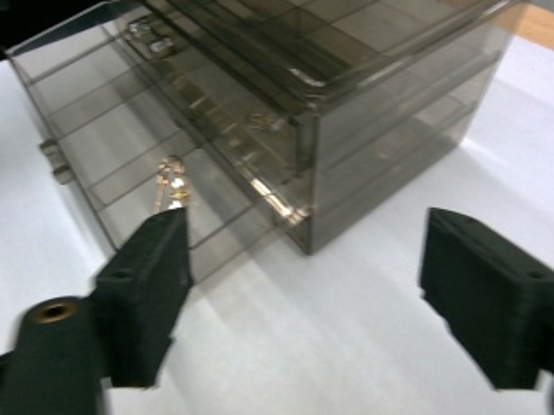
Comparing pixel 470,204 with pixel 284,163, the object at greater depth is pixel 470,204.
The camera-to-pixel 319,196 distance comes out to 16.7 centimetres.
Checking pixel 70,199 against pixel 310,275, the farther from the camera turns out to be pixel 70,199.
